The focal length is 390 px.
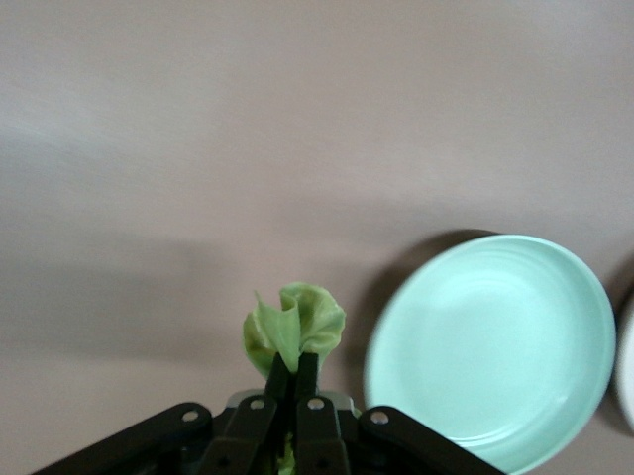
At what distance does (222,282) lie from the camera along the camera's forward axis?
27.0cm

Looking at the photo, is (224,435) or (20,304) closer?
(224,435)

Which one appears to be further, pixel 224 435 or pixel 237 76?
pixel 237 76

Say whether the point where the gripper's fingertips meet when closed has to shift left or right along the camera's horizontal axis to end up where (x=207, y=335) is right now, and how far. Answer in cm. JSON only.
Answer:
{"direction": "left", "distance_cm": 7.0}

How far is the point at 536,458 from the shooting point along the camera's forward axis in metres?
0.313

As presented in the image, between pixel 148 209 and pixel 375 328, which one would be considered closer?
pixel 148 209

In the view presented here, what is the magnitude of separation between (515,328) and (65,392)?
33.6cm

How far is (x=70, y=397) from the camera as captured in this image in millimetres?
266

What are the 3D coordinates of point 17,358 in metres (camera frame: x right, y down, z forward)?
(-0.204, 0.079, 0.257)

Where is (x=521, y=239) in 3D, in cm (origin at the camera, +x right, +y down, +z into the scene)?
(14.3, -0.1, 27.0)

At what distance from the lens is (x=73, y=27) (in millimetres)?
234

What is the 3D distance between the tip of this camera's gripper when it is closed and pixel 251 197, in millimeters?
141

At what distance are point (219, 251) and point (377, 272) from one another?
0.115m

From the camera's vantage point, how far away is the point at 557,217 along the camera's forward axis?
30.0 cm

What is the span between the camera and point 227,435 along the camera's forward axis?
0.339 feet

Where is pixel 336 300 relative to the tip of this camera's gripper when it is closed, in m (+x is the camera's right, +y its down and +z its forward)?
(0.022, -0.019, 0.120)

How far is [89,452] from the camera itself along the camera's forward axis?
0.325ft

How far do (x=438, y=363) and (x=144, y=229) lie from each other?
0.236 meters

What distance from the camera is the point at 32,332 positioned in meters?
0.256

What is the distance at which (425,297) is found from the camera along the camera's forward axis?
285mm

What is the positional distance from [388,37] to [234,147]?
13.0 cm

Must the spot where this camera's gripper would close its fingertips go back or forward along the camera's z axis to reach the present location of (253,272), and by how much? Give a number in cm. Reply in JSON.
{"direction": "forward", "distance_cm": 10.8}

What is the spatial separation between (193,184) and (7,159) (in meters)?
0.114

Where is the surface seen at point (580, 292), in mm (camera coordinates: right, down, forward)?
(204, 40, 298)

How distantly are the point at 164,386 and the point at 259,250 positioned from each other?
0.120 metres

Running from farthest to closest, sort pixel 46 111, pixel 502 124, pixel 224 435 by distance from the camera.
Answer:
pixel 502 124 > pixel 46 111 > pixel 224 435

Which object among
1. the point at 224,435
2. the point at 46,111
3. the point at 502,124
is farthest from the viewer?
the point at 502,124
